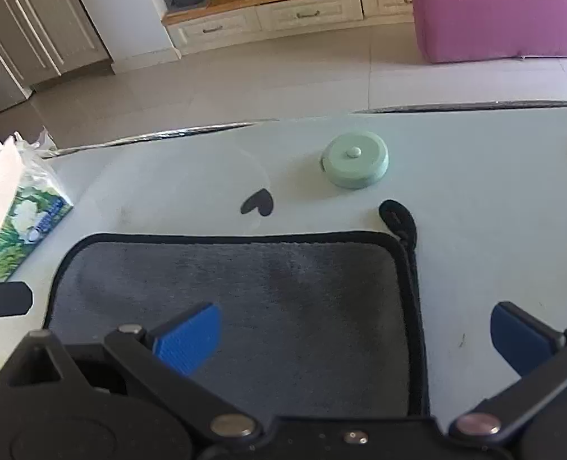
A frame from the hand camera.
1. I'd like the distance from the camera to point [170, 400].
roughly 68 millimetres
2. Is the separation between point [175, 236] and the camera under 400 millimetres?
yes
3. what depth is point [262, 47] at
roughly 1850 millimetres
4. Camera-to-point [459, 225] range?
roughly 263 millimetres
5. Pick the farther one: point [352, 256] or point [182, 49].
point [182, 49]
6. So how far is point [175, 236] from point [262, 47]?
roughly 1753 millimetres
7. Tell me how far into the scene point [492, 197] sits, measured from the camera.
roughly 266 millimetres
